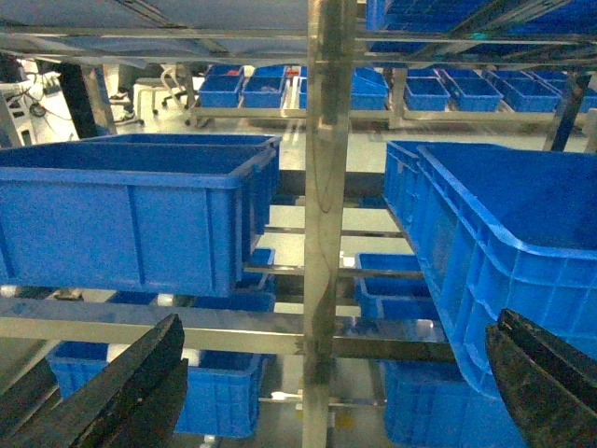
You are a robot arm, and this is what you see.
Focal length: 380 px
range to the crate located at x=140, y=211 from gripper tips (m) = 0.439
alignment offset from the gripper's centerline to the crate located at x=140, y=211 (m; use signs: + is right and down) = [-0.217, 0.148]
